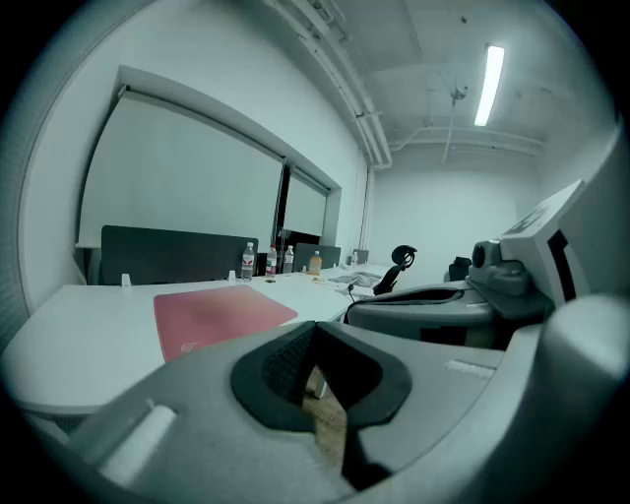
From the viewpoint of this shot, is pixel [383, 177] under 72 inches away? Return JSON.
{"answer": false}
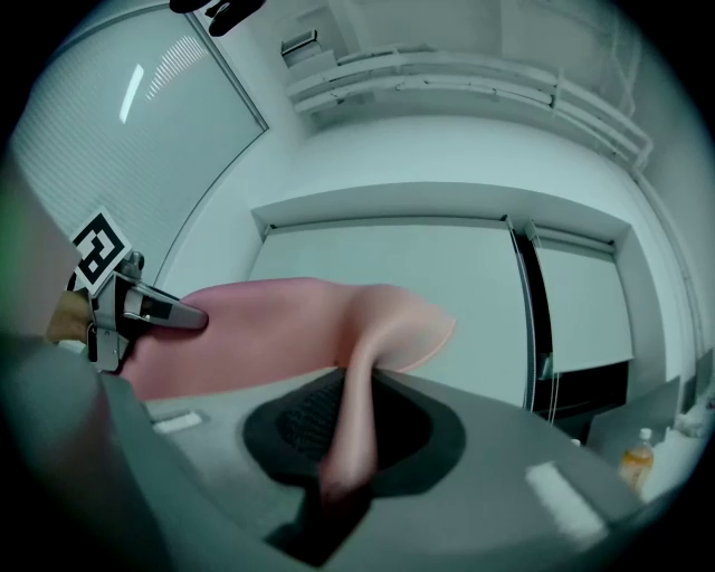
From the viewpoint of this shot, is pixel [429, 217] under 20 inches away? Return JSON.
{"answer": false}
